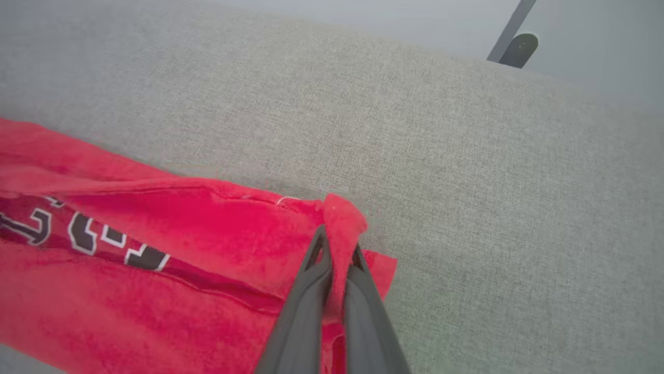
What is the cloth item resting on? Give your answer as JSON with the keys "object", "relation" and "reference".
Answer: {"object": "cloth item", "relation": "on", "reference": "grey textured surface"}
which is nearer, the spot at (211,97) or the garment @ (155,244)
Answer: Going with the garment @ (155,244).
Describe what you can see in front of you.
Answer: A red garment with black and white lettering or markings lies partly folded on a grey, woven-looking surface. My gripper's fingers come in from the bottom of the view and are pinching a fold at one end of it. Beyond the surface there is a pale grey area with a dark, rounded strip.
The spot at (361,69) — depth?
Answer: It's 23.9 cm away.
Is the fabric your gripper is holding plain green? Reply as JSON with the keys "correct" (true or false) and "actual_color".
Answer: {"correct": false, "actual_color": "red"}
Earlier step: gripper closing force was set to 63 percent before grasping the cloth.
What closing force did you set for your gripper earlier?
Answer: I set the gripper closing force to 63 percent.
